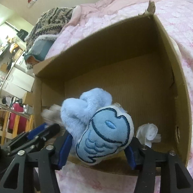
Is the light blue plush toy @ (103, 135) farther from the camera than the point at (143, 112), or is it the other way around? Tell me briefly.
Looks like the point at (143, 112).
Which lies at the greater depth: the white cloth wad @ (149, 133) or the point at (105, 39)? Answer in a sentence.
The farther one is the point at (105, 39).
What's the straight distance from the light blue plush toy @ (103, 135) over to the white cloth wad @ (149, 133) (meters)? Tell me briefly.
0.078 meters or so.
Estimate how far from the lens the point at (41, 76) is. (in meters) Answer in a sentence.
The point at (41, 76) sits about 0.234 meters away.
